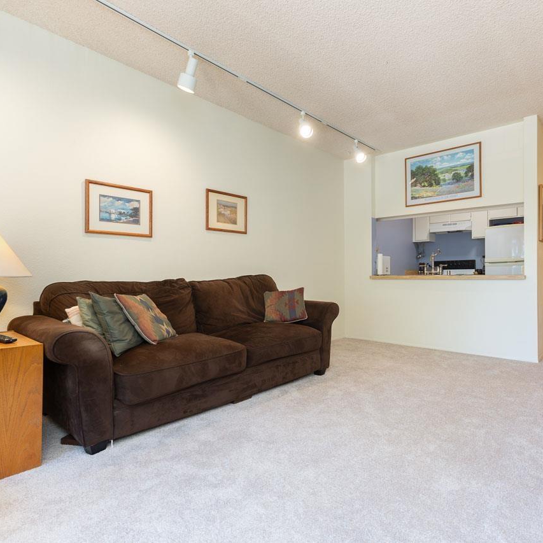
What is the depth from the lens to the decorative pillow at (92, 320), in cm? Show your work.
Opposite edges: (77, 297), (105, 338)
Physical span across the view: about 29.8 cm
Span in the image = sqrt((105 - 77)^2 + (338 - 297)^2) = 50 px
Focal length: about 370 px
Depth = focal length * physical span / span in the image = 370 * 29.8 / 50 = 220.5 cm
